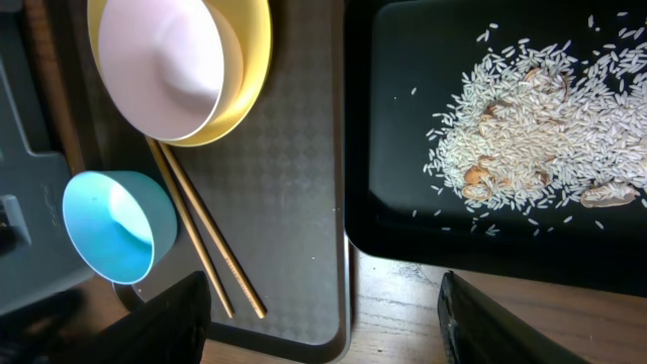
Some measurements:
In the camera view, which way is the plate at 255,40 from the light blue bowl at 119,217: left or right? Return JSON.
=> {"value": "right"}
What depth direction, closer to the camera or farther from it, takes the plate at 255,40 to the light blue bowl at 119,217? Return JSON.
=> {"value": "farther"}
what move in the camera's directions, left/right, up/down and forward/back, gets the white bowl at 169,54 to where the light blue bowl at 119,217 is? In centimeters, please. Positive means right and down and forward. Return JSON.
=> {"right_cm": -10, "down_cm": 16, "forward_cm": 8}
